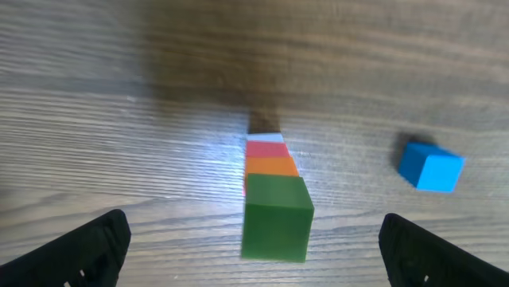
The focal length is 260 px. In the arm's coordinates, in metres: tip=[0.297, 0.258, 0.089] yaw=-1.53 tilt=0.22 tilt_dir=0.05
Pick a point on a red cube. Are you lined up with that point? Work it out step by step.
Red cube: pixel (265, 149)
Spot straight below the gripper: (254, 226)
Error right in the image ≈ 0.006 m
Error up in the image ≈ 0.013 m
Image right, in the arm's axes = (cos(yaw), sin(yaw)) = (cos(-1.53), sin(-1.53)) = (0.041, -0.999)
Image up, in the arm's axes = (-sin(yaw), cos(yaw)) = (0.999, 0.041)
Move = error right × image right + error up × image up = 0.006 × (0.041, -0.999) + 0.013 × (0.999, 0.041) = (0.013, -0.005) m
New position = tip + move = (0.297, 0.258) + (0.013, -0.005) = (0.310, 0.253) m
Distance to move = √(0.013² + (-0.005)²) = 0.014 m
Lined up (within 0.02 m)? 0.014 < 0.02, so yes
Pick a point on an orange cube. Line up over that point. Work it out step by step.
Orange cube: pixel (270, 167)
Spot straight below the gripper: (254, 226)
Error right in the image ≈ 0.007 m
Error up in the image ≈ 0.012 m
Image right, in the arm's axes = (cos(yaw), sin(yaw)) = (cos(-1.53), sin(-1.53)) = (0.041, -0.999)
Image up, in the arm's axes = (-sin(yaw), cos(yaw)) = (0.999, 0.041)
Move = error right × image right + error up × image up = 0.007 × (0.041, -0.999) + 0.012 × (0.999, 0.041) = (0.012, -0.007) m
New position = tip + move = (0.297, 0.258) + (0.012, -0.007) = (0.309, 0.251) m
Distance to move = √(0.012² + (-0.007)²) = 0.014 m
Lined up already (within 0.02 m)? 0.014 < 0.02, so yes
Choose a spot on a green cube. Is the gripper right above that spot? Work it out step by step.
Green cube: pixel (277, 217)
Spot straight below the gripper: (254, 226)
Error right in the image ≈ 0.009 m
Error up in the image ≈ 0.005 m
Image right, in the arm's axes = (cos(yaw), sin(yaw)) = (cos(-1.53), sin(-1.53)) = (0.041, -0.999)
Image up, in the arm's axes = (-sin(yaw), cos(yaw)) = (0.999, 0.041)
Move = error right × image right + error up × image up = 0.009 × (0.041, -0.999) + 0.005 × (0.999, 0.041) = (0.005, -0.009) m
New position = tip + move = (0.297, 0.258) + (0.005, -0.009) = (0.302, 0.249) m
Distance to move = √(0.005² + (-0.009)²) = 0.010 m
Lined up (within 0.02 m)? 0.010 < 0.02, so yes
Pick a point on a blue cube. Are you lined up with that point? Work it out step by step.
Blue cube: pixel (430, 167)
Spot straight below the gripper: (254, 226)
Error right in the image ≈ 0.119 m
Error up in the image ≈ -0.002 m
Image right, in the arm's axes = (cos(yaw), sin(yaw)) = (cos(-1.53), sin(-1.53)) = (0.041, -0.999)
Image up, in the arm's axes = (-sin(yaw), cos(yaw)) = (0.999, 0.041)
Move = error right × image right + error up × image up = 0.119 × (0.041, -0.999) + (-0.002) × (0.999, 0.041) = (0.003, -0.119) m
New position = tip + move = (0.297, 0.258) + (0.003, -0.119) = (0.300, 0.139) m
Distance to move = √(0.003² + (-0.119)²) = 0.119 m
Lined up (within 0.02 m)? 0.119 ≥ 0.02, so no
